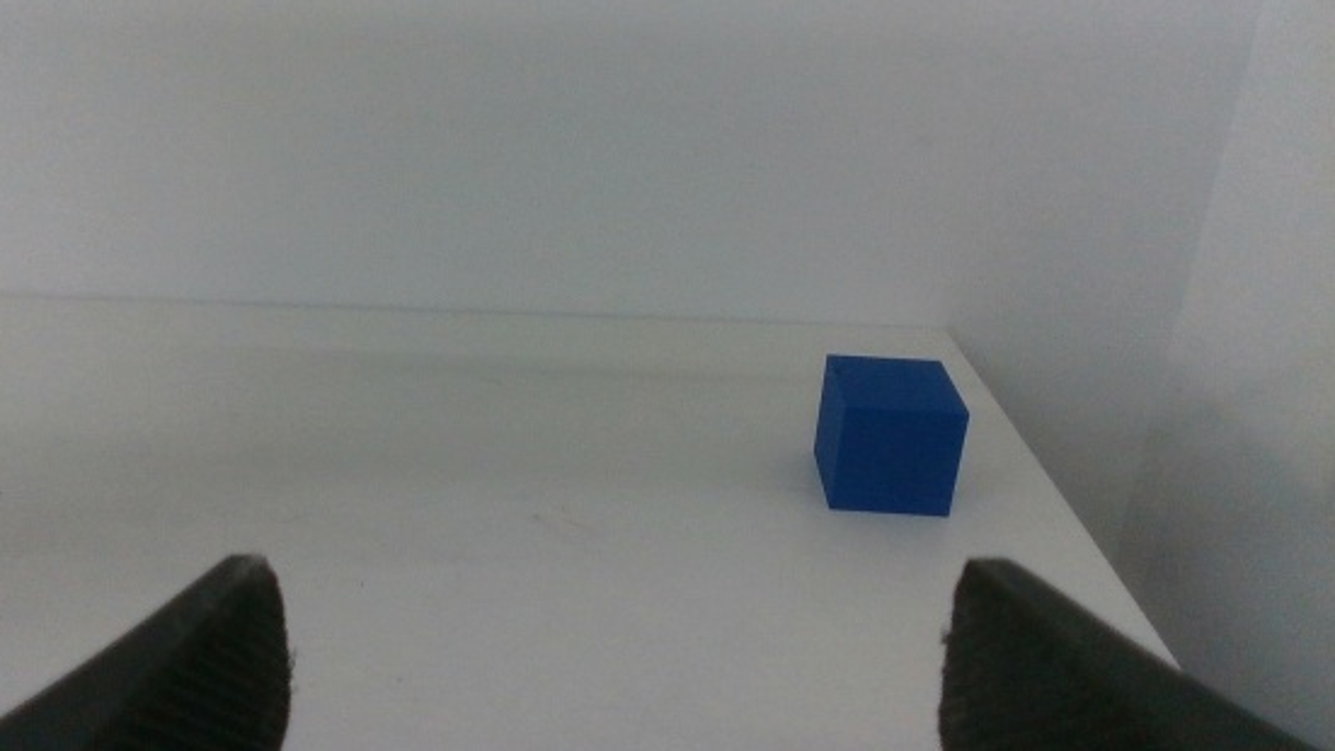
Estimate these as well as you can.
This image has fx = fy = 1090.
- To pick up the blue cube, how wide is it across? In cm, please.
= 6.2
